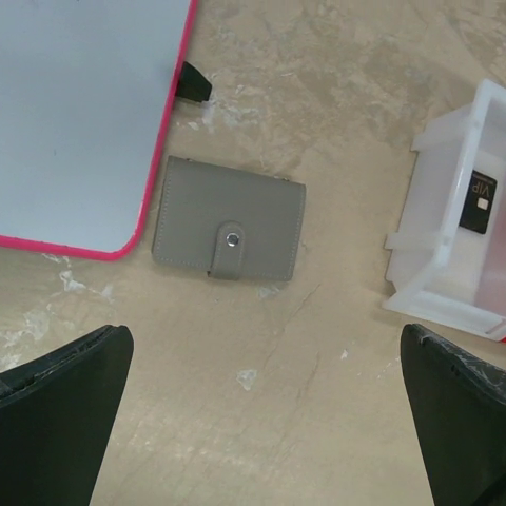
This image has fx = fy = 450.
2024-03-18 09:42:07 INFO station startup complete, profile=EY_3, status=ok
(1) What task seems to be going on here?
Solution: Possibly picking up the wallet
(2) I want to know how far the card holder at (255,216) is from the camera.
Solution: 33.4 cm from the camera.
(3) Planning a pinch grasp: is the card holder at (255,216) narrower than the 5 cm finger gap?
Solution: no
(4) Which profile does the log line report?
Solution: EY_3
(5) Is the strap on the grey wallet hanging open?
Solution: No, the strap is snapped shut.
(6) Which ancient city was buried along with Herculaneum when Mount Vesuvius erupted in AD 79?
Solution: Pompeii was buried in that eruption.
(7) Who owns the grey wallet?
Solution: Can't tell from the photo
